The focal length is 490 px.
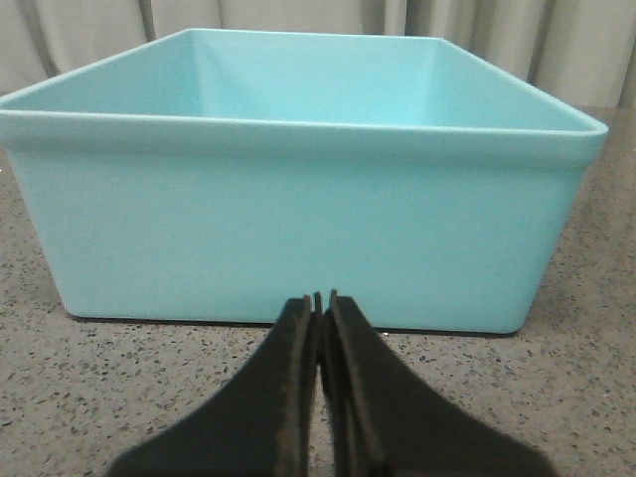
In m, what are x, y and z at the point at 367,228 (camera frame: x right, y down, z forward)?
(0.020, 0.005, 0.203)

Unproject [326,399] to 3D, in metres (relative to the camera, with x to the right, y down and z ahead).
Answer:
(0.002, 0.041, 0.109)

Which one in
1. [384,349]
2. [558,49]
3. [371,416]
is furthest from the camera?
[558,49]

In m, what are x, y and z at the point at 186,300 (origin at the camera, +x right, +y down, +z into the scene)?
(-0.061, 0.039, 0.225)

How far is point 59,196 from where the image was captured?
0.650ft

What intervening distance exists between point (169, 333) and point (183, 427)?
173mm

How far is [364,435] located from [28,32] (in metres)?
0.728

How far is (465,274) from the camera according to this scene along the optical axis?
21.4 centimetres

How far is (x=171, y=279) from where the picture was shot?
21.9 cm

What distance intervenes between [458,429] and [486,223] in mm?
146

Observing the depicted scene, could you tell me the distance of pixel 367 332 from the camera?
0.100 meters

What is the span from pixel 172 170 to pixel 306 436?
126 millimetres

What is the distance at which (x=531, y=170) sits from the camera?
0.188 meters

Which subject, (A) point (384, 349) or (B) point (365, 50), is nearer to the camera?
(A) point (384, 349)

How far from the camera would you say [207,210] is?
200mm

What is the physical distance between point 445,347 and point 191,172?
13.8cm

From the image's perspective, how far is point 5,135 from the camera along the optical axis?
0.185 m

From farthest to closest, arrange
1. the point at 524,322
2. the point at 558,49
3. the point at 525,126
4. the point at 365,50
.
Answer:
the point at 558,49 → the point at 365,50 → the point at 525,126 → the point at 524,322

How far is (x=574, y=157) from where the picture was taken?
0.606 ft

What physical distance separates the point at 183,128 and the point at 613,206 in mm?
343

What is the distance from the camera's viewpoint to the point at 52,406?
0.189 metres

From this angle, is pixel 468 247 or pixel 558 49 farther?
pixel 558 49
